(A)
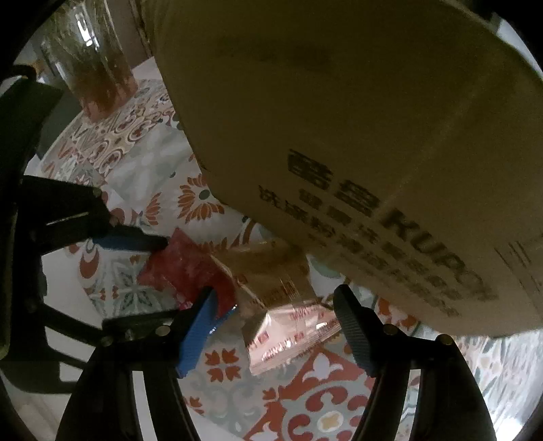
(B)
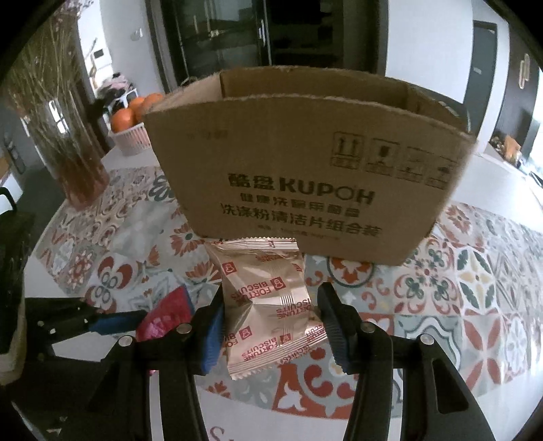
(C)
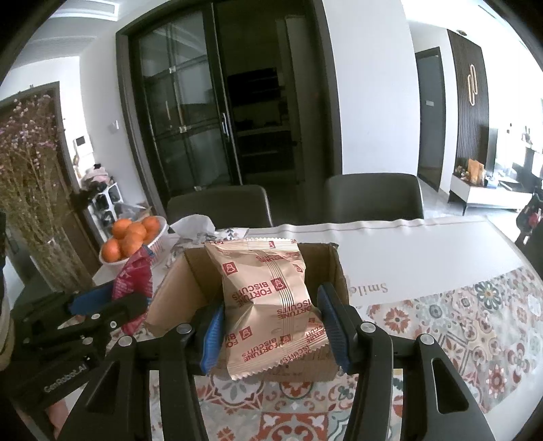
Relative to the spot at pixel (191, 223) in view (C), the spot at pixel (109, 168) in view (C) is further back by eighty-nine centimetres.
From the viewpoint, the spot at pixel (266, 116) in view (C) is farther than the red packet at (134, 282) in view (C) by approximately one hundred twenty-two centimetres.
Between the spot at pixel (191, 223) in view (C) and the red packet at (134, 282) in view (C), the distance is thirty-eight centimetres.
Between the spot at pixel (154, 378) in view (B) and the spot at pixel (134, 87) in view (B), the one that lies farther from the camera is the spot at pixel (134, 87) in view (B).
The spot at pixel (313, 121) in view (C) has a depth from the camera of one hundred thirty-three centimetres.
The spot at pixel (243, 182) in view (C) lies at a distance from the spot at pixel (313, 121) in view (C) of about seventy centimetres.
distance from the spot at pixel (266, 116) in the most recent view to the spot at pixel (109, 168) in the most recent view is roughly one hundred forty-six centimetres
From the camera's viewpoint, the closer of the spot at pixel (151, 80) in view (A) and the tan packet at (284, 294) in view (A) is the tan packet at (284, 294) in view (A).
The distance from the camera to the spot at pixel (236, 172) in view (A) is ten centimetres.
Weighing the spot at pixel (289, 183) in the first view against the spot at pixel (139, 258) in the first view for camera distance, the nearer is the spot at pixel (289, 183) in the first view.
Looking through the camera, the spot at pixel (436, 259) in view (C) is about forty centimetres away.
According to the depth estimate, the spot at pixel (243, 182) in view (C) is one hundred fifty-six centimetres from the camera.
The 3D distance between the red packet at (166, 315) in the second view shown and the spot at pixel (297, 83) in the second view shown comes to twenty-six centimetres.
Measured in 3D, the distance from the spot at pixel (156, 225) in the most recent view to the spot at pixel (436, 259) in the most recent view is eighty-two centimetres.
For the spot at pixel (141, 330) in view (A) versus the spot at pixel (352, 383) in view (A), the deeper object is the spot at pixel (352, 383) in view (A).
